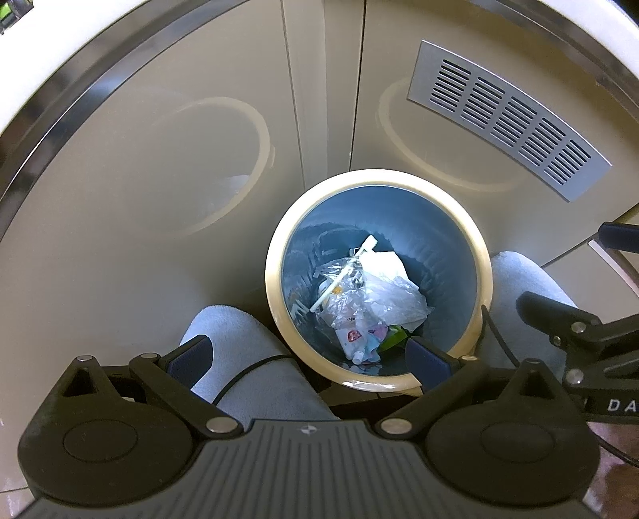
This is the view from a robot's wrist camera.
the spot at [372, 16] depth from viewpoint: 17.9cm
3D dist the spot at [489, 287] to the spot at [372, 16]: 25.6cm
distance the spot at [207, 421] to the spot at [376, 195]: 26.2cm
the spot at [207, 421] observed depth: 6.0cm
farther from camera (the spot at [373, 254] vs the spot at [376, 195]): The spot at [373, 254]
